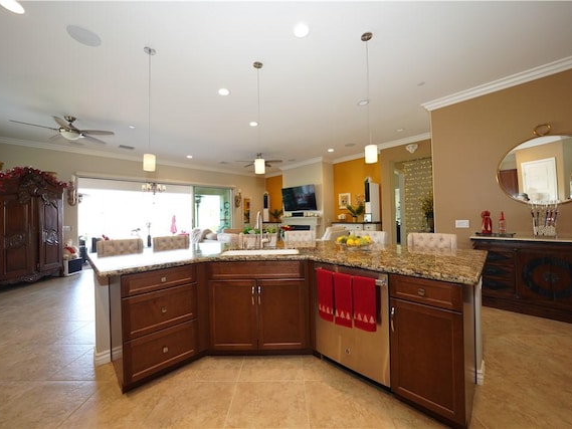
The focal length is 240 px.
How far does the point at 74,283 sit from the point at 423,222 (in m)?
7.86

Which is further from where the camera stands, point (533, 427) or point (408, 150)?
point (408, 150)

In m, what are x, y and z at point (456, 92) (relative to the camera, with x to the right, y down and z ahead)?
(2.50, -1.78, 3.63)

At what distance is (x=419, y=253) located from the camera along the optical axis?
2.16m

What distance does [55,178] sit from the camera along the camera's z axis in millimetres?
5189

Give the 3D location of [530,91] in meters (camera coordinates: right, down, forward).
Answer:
(3.15, -1.58, 3.21)

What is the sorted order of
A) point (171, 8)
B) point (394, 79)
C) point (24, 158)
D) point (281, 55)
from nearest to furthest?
point (171, 8), point (281, 55), point (394, 79), point (24, 158)

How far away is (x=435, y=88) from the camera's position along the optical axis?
3.51 meters

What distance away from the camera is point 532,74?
124 inches

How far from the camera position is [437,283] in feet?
4.83

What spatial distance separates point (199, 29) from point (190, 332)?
2764 millimetres

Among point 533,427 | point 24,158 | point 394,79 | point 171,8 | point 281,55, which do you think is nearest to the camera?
point 533,427

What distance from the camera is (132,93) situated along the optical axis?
3.43 meters

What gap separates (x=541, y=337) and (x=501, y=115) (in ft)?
9.13

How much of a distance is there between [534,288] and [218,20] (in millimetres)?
4467

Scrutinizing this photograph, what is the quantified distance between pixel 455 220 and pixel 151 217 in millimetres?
8325

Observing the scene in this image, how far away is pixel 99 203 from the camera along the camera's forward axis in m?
8.16

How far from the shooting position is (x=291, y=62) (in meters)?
2.81

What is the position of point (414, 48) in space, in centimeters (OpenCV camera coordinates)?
(137, -177, 264)

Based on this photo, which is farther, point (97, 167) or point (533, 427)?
point (97, 167)

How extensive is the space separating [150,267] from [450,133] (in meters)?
4.42

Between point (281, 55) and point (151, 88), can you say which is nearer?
point (281, 55)

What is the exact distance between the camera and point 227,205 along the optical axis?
933 cm
